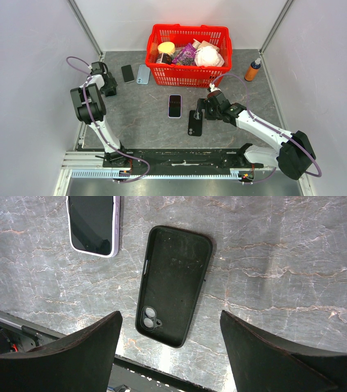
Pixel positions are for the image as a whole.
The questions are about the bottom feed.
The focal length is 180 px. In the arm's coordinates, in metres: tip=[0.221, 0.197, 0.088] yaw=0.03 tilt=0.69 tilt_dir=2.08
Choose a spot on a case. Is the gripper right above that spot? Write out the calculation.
Case: at (173, 286)
Going straight down, the gripper lands at: (193, 291)
Error right in the picture ≈ -0.025 m
Error up in the picture ≈ 0.005 m
Picture right, in the arm's axes = (cos(yaw), sin(yaw)) = (cos(0.03), sin(0.03)) = (1.000, 0.030)
Picture up, in the arm's axes = (-sin(yaw), cos(yaw)) = (-0.030, 1.000)
Move = error right · picture right + error up · picture up = -0.025 · (1.000, 0.030) + 0.005 · (-0.030, 1.000) = (-0.025, 0.004) m
Target = tip + move = (0.221, 0.197) + (-0.025, 0.004) = (0.196, 0.201) m
Distance to move = √((-0.025)² + 0.004²) = 0.025 m
Lined up (within 0.02 m)? 0.025 ≥ 0.02, so no
